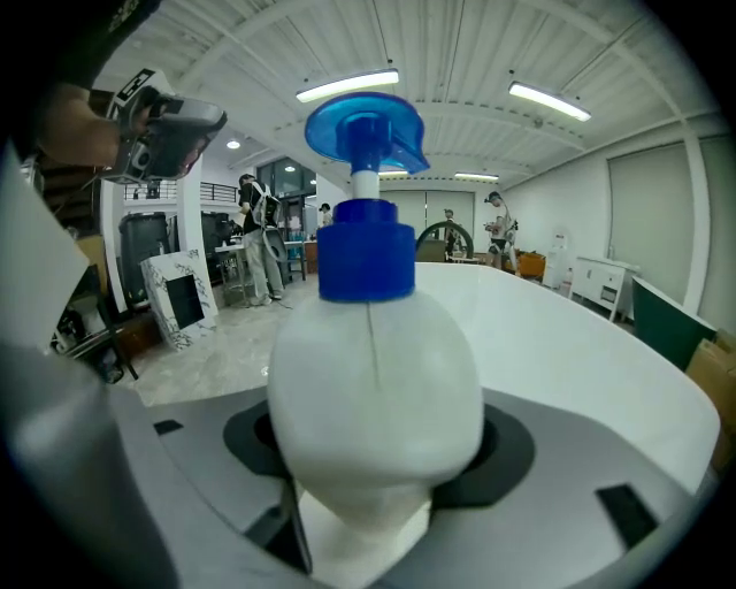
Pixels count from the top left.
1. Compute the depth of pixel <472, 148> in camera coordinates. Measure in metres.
2.796 m
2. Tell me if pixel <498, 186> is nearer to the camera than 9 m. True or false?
True
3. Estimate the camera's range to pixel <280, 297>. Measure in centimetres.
219.9 cm
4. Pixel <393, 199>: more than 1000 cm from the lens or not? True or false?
False
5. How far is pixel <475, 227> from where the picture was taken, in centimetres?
519.2 cm
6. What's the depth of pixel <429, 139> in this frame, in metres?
2.731 m
